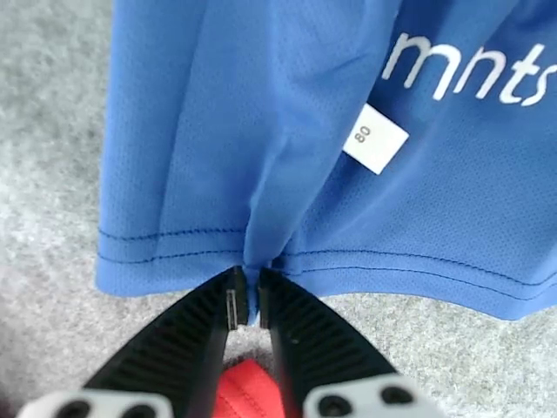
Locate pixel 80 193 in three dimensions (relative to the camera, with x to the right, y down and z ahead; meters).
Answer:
(-0.067, -0.006, 0.134)

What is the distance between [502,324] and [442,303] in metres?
0.042

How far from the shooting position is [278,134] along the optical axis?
0.403 ft

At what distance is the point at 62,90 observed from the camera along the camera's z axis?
0.393 ft

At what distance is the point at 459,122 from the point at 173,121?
90 mm

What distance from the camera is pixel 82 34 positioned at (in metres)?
0.115

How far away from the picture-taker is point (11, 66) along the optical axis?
4.44 inches

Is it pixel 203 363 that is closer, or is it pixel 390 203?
pixel 203 363

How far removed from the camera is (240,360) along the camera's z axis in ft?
0.575

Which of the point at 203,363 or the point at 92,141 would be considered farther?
the point at 92,141

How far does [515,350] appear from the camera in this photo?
0.211 meters

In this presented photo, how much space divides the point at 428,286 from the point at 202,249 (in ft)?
0.292

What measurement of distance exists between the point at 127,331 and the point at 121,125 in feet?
0.289

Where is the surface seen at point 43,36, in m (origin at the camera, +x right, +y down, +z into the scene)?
(-0.067, -0.050, 0.113)

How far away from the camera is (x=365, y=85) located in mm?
112

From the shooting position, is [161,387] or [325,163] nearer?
[161,387]

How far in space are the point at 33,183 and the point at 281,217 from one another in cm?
8.1

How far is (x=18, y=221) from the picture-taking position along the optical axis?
0.132 metres

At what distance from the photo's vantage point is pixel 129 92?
10.5 cm

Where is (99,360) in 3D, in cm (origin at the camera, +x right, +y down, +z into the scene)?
(-7.2, 6.1, 16.0)

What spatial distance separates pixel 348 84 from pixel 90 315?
0.126m
